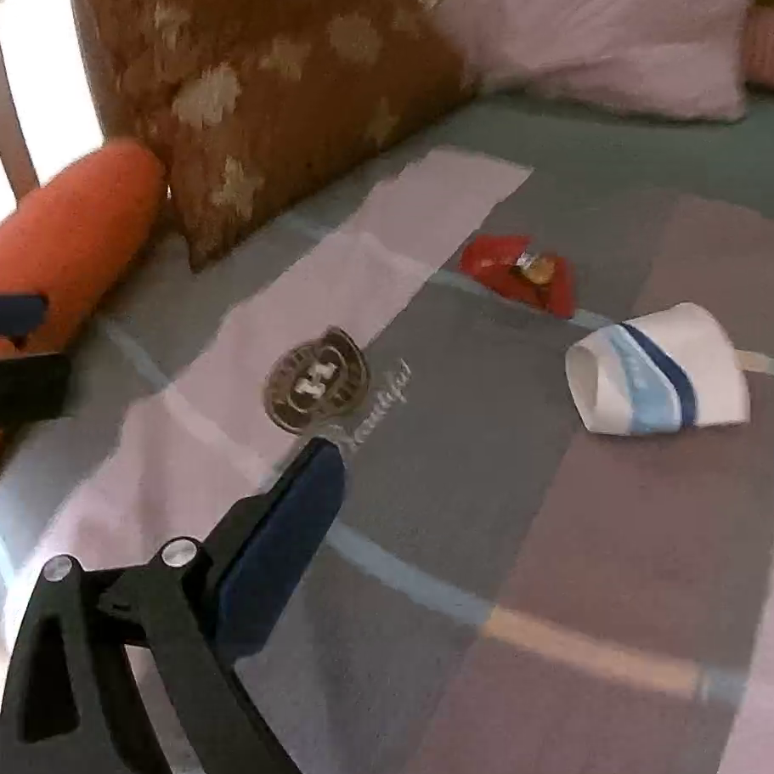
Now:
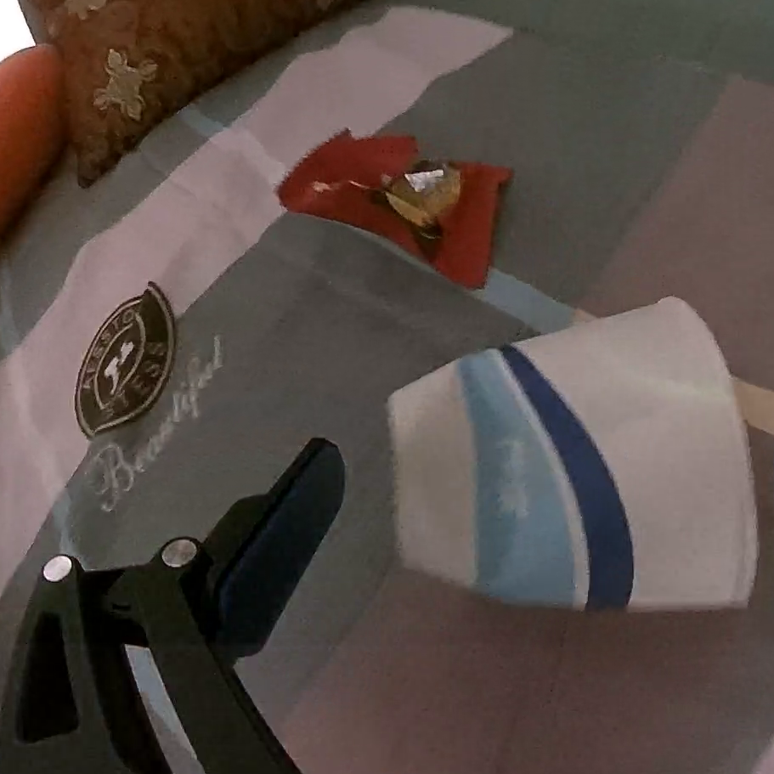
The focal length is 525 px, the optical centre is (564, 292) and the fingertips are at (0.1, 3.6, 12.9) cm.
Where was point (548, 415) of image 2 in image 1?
[646, 348]
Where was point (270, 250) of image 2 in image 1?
[419, 309]
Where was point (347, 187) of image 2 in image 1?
[498, 264]
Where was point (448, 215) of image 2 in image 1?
[551, 279]
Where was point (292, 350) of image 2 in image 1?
[465, 359]
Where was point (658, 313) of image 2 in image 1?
[679, 309]
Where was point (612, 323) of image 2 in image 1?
[654, 316]
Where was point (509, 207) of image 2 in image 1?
[578, 276]
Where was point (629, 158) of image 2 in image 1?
[632, 247]
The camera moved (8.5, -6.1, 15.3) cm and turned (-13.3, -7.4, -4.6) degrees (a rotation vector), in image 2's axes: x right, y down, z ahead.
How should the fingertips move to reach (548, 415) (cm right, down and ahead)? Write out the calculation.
In image 1: (646, 348)
Lens distortion: small
Corrected for the turn = (646, 348) rotated by (13.3, 7.4, 4.6) degrees = (718, 235)
Shift in y = 235 - 415 = -180 px
Pixels from centre = 235 - 292 = -57 px
Depth = (focal length × move down - pixels from centre × move ahead) / shift = (525 × (-6.1) - (-57) × 15.3) / (-180) = (-3202.5 - (-872.1)) / (-180) = -2330.4 / (-180) = 12.9 cm
Right of the camera = (x - centre x) × depth / focal length = (548 - 564) × 12.9 / 525 = -0.4 cm
Down from the camera = (y - centre y) × depth / focal length = (415 - 292) × 12.9 / 525 = 3.0 cm
From the fingertips = (right, down, depth) - fingertips = (-0.4, 3.0, 12.9) - (0.1, 3.6, 12.9) = (-0.5, -0.6, 0.0) cm
Would closing now pinch that exact spot? yes
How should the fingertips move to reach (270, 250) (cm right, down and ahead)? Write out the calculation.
In image 1: (419, 309)
Lens distortion: too large to triangulate
Depth by eye ≈ 21.7 cm
Right of the camera ≈ -13.7 cm
Down from the camera ≈ -2.0 cm
From the fingertips = (right, down, depth) - fingertips = (-13.7, -2.0, 21.7) - (0.1, 3.6, 12.9) = (-13.8, -5.6, 8.8) cm
Would closing now pinch that exact spot? no
